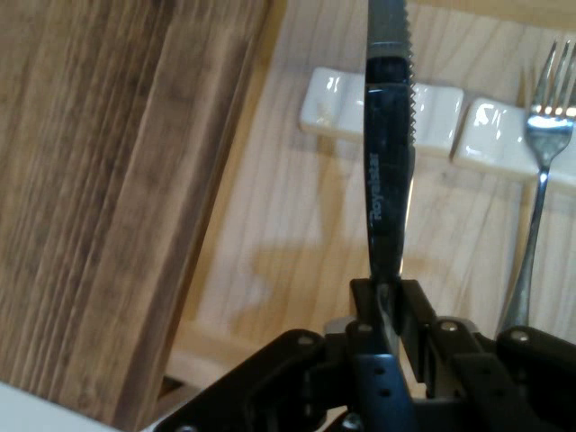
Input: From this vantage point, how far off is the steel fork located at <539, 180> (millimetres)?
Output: In this image, the depth of the steel fork located at <539, 180> is roughly 350 millimetres.
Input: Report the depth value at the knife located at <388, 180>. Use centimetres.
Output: The knife located at <388, 180> lies at roughly 17.2 centimetres from the camera.
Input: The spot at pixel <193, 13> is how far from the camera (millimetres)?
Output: From where the picture was taken, the spot at pixel <193, 13> is about 303 millimetres away.
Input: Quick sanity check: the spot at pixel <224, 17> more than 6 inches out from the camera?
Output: Yes
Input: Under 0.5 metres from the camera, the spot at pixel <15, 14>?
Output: Yes
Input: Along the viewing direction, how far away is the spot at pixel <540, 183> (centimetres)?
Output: The spot at pixel <540, 183> lies at roughly 35.0 centimetres from the camera.
